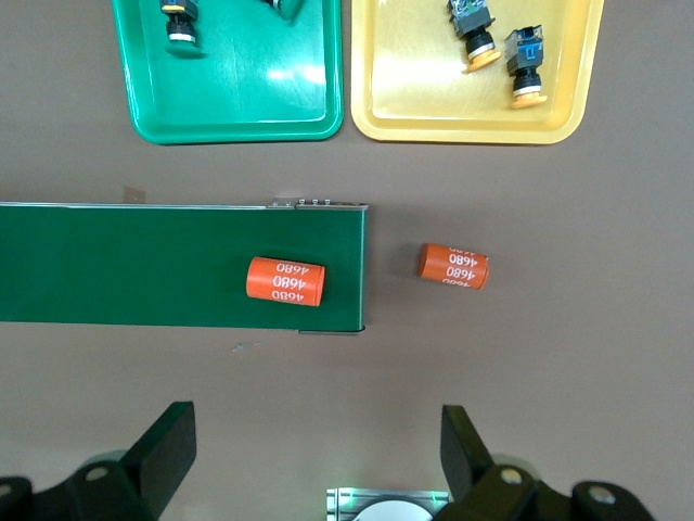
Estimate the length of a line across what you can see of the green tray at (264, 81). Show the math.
Real size ~ 25.0 cm
Edges: (124, 72), (340, 66)
Size in pixels = sqrt((340 - 124)**2 + (72 - 66)**2) = 216 px
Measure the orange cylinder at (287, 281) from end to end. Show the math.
Real size ~ 8.5 cm
Edges: (248, 276), (322, 286)
Size in pixels = sqrt((322 - 248)**2 + (286 - 276)**2) = 75 px
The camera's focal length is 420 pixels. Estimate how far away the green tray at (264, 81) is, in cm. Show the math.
Distance = focal length * real size / size in pixels = 420 * 25.0 / 216 = 48.6 cm
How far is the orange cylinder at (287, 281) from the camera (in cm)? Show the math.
Distance = focal length * real size / size in pixels = 420 * 8.5 / 75 = 47.6 cm
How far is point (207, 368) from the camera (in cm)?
62.0
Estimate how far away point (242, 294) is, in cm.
50.6
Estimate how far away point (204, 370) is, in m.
0.622
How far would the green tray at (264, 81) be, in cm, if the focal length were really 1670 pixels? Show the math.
Distance = focal length * real size / size in pixels = 1670 * 25.0 / 216 = 193.3 cm
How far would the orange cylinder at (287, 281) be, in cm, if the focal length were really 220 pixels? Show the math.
Distance = focal length * real size / size in pixels = 220 * 8.5 / 75 = 24.9 cm
